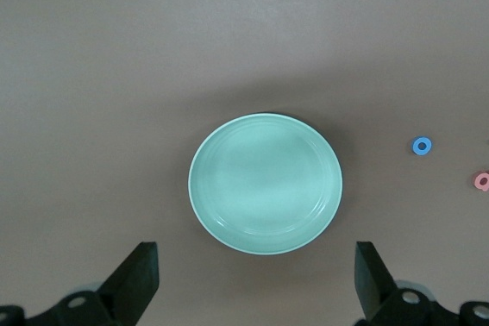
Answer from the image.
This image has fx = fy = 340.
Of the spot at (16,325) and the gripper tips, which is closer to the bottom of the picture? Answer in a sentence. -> The spot at (16,325) is nearer the bottom of the picture than the gripper tips.
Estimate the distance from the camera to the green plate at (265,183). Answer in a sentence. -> In this image, the depth of the green plate at (265,183) is roughly 17.7 inches.
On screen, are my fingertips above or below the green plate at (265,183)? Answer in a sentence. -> In the camera image, the fingertips are below the green plate at (265,183).
